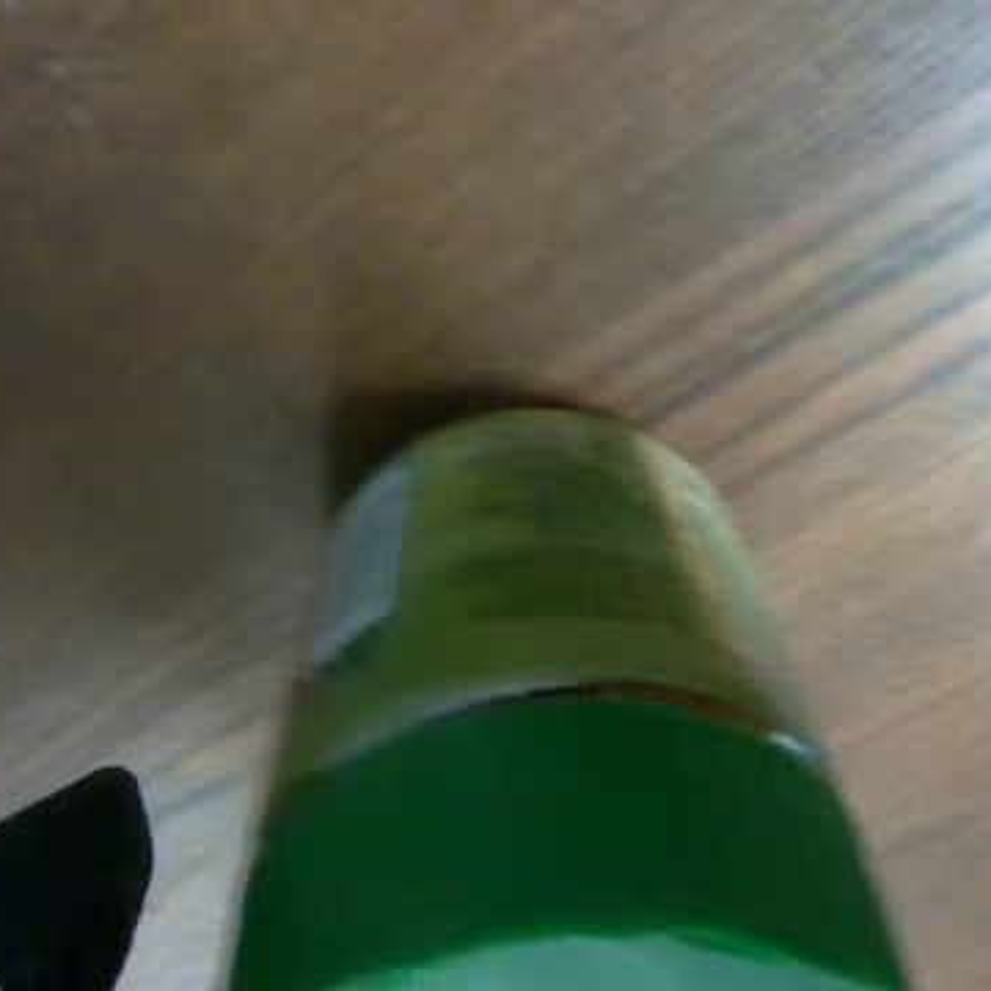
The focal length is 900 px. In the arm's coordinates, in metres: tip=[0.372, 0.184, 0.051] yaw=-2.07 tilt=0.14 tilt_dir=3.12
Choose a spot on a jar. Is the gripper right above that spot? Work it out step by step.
Jar: at (535, 620)
Where the gripper would land: (548, 519)
Gap right in the picture: about -0.003 m
Gap up in the picture: about 0.021 m (as if seen from straight overhead; perspective puts the point's pixel below the landing spot)
Picture right, in the arm's axes = (cos(yaw), sin(yaw)) = (cos(-2.07), sin(-2.07)) = (-0.479, -0.878)
Picture up, in the arm's axes = (-sin(yaw), cos(yaw)) = (0.878, -0.479)
Move = gap right * picture right + gap up * picture up = -0.003 * (-0.479, -0.878) + 0.021 * (0.878, -0.479) = (0.020, -0.007) m
New position = tip + move = (0.372, 0.184) + (0.020, -0.007) = (0.392, 0.177) m
Length of the move = sqrt(0.020^2 + (-0.007)^2) = 0.021 m
Lined up (within 0.02 m)? 0.021 >= 0.02, so no
